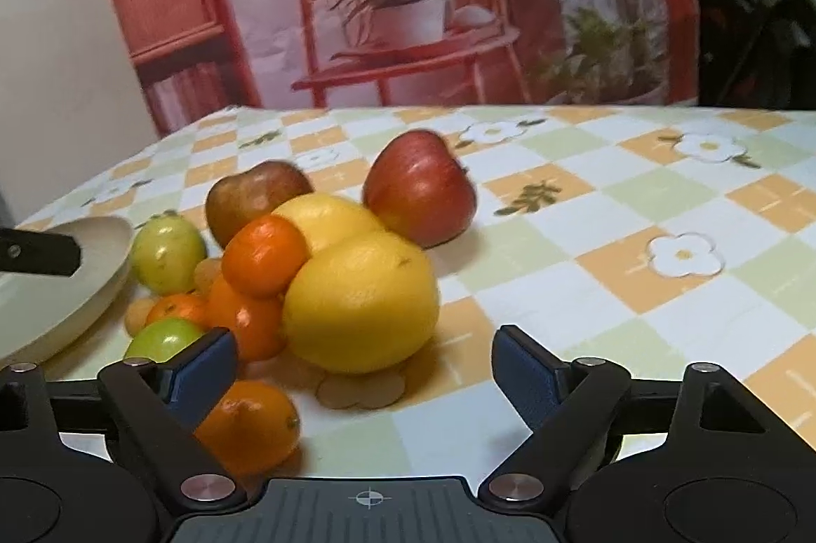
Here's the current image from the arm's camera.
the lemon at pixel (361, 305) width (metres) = 0.06
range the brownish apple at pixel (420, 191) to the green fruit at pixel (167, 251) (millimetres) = 146
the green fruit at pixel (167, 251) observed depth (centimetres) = 28
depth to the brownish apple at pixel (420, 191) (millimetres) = 256
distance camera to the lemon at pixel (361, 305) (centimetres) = 19
